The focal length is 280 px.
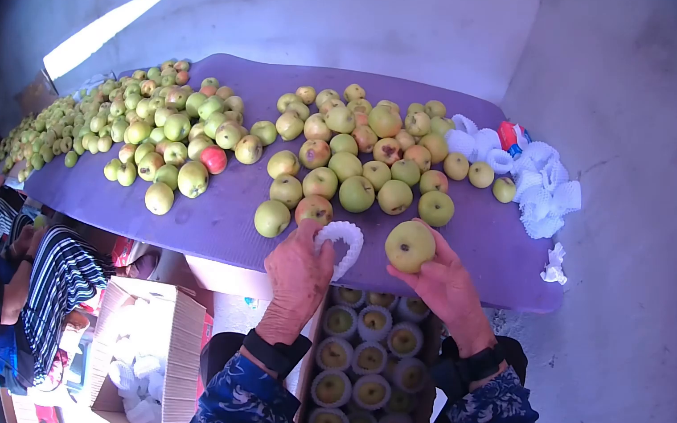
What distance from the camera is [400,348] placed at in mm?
562

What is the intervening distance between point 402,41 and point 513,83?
0.436 m

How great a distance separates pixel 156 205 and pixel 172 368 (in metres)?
0.365

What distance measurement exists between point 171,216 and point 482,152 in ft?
2.361

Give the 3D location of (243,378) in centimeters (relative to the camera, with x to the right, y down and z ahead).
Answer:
(-11.0, 18.4, 25.3)

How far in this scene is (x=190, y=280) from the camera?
2.865ft

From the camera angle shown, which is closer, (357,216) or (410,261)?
(410,261)

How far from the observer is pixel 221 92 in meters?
0.724

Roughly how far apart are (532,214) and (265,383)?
60.5 cm

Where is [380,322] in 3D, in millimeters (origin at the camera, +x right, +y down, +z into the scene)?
(93, 246, 572)

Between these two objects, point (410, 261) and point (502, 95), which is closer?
point (410, 261)

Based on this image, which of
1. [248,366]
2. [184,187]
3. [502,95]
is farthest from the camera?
[502,95]

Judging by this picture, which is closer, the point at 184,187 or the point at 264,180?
the point at 184,187

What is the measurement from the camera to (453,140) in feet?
1.927

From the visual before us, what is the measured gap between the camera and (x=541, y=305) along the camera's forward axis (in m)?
0.422

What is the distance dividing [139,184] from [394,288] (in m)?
0.633

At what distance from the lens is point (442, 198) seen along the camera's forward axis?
471mm

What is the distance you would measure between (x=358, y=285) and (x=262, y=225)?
0.184 metres

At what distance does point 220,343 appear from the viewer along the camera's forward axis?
1.065 feet

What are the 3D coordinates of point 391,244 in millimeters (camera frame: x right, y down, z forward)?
(64, 40, 328)

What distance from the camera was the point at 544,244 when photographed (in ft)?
1.605

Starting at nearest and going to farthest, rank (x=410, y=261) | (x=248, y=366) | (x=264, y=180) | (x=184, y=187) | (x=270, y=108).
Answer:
(x=248, y=366) < (x=410, y=261) < (x=184, y=187) < (x=264, y=180) < (x=270, y=108)

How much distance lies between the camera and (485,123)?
3.223 ft
